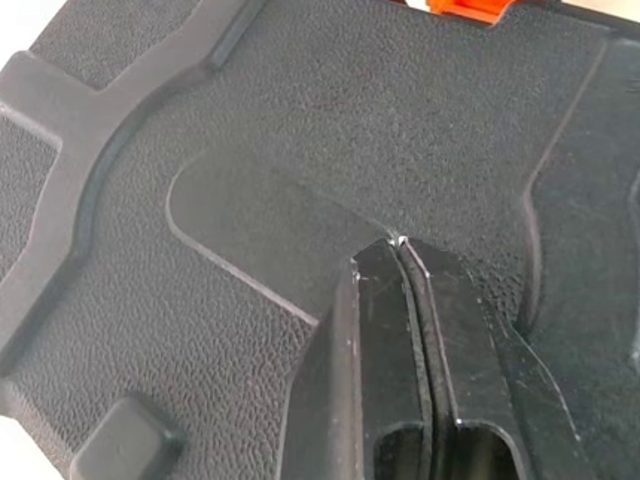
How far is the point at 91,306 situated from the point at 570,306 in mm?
100

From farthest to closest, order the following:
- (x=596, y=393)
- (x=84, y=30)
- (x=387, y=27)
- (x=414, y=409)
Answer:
(x=84, y=30), (x=387, y=27), (x=596, y=393), (x=414, y=409)

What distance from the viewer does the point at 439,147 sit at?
115 mm

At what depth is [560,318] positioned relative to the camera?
3.67 inches

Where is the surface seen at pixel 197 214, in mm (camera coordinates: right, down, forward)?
(-27, -5, 131)

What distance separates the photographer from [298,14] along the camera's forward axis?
14.5 cm

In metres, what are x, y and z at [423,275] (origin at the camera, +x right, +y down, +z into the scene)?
(0.015, 0.005, 0.083)

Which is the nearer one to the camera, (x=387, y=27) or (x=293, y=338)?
(x=293, y=338)

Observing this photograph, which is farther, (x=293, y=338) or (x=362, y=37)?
(x=362, y=37)

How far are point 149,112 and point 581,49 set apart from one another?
10.2 centimetres

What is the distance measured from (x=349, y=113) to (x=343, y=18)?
0.094ft

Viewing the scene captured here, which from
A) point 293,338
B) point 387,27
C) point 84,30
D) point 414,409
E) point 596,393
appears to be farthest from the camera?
point 84,30

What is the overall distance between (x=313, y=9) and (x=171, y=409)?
0.098 meters

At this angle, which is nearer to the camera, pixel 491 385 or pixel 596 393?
pixel 491 385

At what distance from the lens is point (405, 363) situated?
6.5cm

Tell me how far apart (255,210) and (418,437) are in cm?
7.5

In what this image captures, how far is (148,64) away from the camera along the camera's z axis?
157 millimetres

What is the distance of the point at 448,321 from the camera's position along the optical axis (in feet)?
0.232

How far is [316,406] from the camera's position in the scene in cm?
6.4

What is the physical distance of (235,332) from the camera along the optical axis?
115 millimetres

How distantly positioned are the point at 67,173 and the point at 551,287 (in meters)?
0.120

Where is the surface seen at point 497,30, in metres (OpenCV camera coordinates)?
(0.038, -0.045, 0.123)

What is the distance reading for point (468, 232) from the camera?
10.6 centimetres
